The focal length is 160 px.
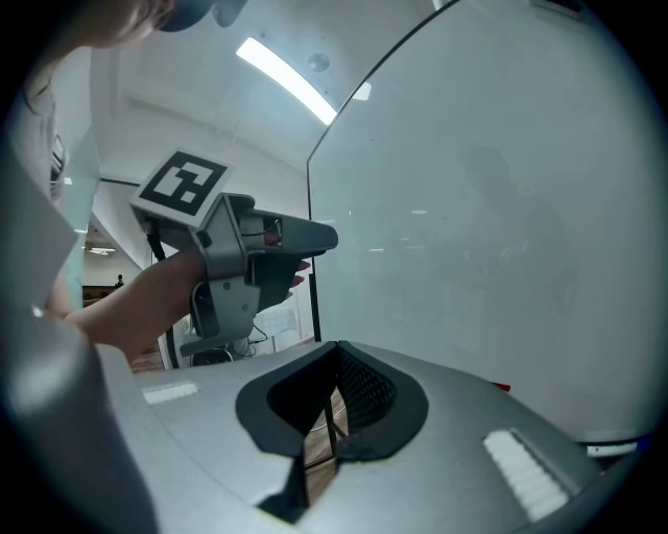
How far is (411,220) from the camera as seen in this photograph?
26.6cm

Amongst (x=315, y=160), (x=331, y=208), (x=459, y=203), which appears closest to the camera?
(x=459, y=203)

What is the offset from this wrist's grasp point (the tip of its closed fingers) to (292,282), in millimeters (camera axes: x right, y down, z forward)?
(-44, -33, 77)

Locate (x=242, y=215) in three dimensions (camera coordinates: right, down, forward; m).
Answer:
(-0.076, -0.041, 0.116)

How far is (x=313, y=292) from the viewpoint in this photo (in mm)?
636

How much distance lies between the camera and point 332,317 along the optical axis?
52.9cm

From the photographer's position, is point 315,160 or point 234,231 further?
point 315,160

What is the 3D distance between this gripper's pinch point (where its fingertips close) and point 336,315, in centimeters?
41.6

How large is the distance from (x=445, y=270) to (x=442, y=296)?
4.3 centimetres

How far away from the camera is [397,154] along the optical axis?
0.275 meters

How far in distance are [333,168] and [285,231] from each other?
0.464m

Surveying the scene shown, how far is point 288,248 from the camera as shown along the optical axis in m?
0.141

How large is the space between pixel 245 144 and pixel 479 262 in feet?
10.072

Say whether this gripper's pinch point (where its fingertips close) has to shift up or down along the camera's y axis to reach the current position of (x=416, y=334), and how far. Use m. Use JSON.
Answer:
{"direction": "down", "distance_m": 0.076}

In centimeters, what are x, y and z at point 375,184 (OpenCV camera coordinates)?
(9.2, -18.9, 33.6)

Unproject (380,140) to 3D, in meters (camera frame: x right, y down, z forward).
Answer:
(0.106, -0.295, 0.306)

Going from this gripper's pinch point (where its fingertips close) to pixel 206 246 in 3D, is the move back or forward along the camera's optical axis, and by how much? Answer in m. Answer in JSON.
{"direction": "back", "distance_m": 0.020}

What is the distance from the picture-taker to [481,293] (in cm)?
17.2

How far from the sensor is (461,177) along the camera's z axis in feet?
0.594

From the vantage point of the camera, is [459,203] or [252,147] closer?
[459,203]

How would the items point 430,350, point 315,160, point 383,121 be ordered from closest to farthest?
1. point 430,350
2. point 383,121
3. point 315,160

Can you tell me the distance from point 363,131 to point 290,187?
274.6 cm

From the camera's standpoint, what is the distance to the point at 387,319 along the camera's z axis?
1.063 ft

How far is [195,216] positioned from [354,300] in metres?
0.393

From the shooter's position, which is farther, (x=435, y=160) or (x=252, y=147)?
(x=252, y=147)

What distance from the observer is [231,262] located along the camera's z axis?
0.305ft

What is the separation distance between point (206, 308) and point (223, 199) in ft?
0.269
